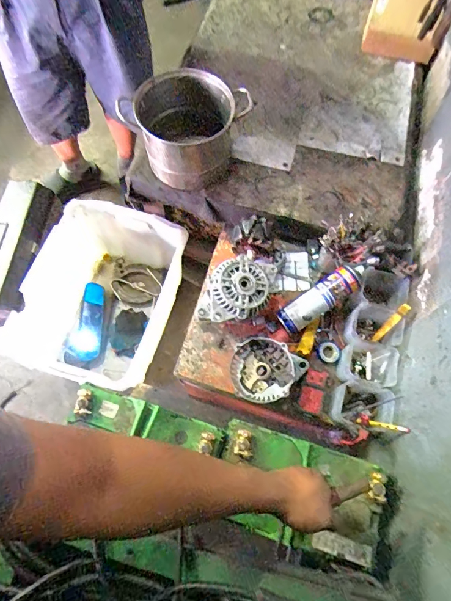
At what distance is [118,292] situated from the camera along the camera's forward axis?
4.717ft

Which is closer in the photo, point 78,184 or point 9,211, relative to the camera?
point 9,211

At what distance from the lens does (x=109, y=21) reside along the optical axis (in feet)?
2.94

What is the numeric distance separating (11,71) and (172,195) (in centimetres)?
57.3

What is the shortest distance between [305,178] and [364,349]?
0.49 meters

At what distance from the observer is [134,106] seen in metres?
0.92

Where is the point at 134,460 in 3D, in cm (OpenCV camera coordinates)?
(-9.6, 16.9, 38.2)

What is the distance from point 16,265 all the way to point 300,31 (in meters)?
1.27

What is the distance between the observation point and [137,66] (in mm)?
1162

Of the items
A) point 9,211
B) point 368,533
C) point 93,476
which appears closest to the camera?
point 93,476

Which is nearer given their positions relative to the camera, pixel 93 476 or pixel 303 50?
pixel 93 476

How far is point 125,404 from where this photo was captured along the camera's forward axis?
0.71 m

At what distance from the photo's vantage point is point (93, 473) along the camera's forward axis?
344 millimetres

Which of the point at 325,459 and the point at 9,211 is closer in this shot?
the point at 325,459

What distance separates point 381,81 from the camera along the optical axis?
3.738 feet

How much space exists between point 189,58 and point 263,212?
2.282 feet

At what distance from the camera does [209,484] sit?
0.42 m

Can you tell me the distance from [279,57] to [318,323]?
3.091ft

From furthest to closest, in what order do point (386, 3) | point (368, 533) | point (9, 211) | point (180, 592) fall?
point (9, 211)
point (386, 3)
point (368, 533)
point (180, 592)

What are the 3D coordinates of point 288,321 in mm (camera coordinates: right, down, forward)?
(148, 49, 845)

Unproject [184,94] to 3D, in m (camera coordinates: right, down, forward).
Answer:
(-0.106, -0.538, 0.944)

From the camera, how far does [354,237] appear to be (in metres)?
0.85

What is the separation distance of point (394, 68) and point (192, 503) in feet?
4.45
